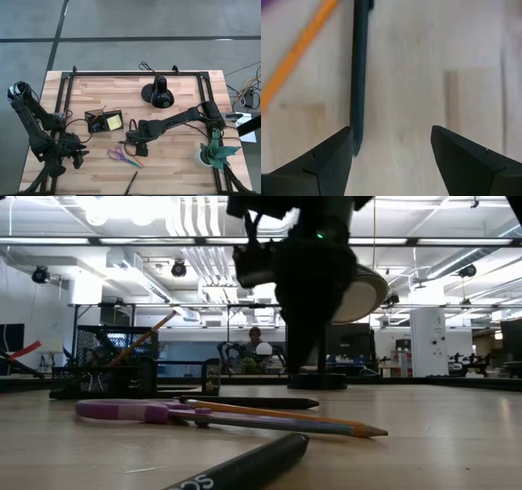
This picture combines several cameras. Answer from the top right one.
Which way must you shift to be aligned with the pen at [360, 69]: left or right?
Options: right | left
left
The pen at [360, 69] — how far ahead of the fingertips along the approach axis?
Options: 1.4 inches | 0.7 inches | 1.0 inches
1.4 inches
